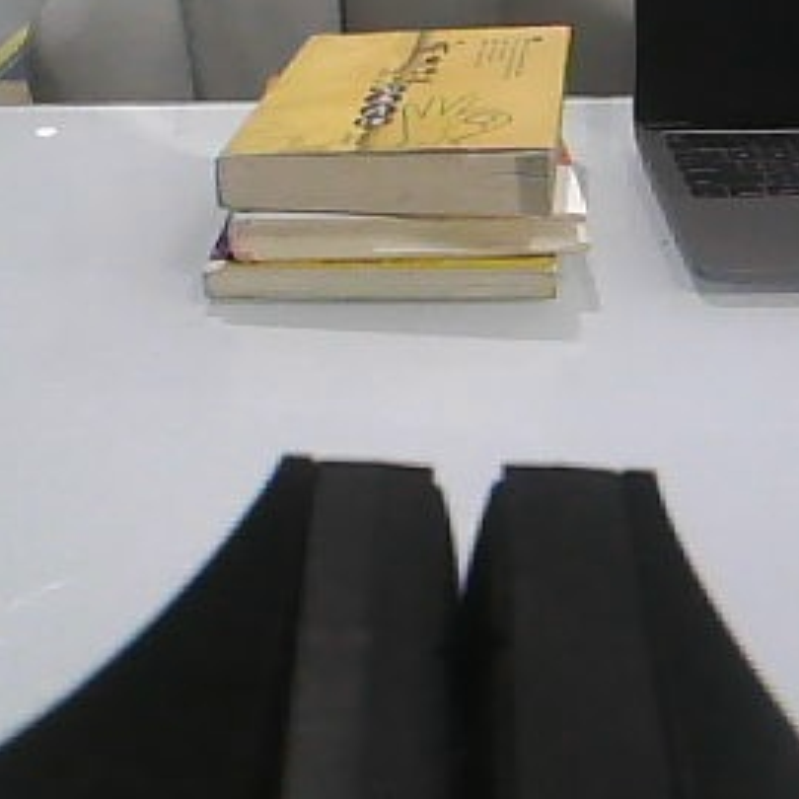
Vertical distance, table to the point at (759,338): 0 cm
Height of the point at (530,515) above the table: 20 cm
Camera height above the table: 26 cm
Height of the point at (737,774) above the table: 20 cm
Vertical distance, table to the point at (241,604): 20 cm
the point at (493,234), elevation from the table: 3 cm
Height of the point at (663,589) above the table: 20 cm
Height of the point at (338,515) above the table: 20 cm
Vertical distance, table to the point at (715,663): 20 cm
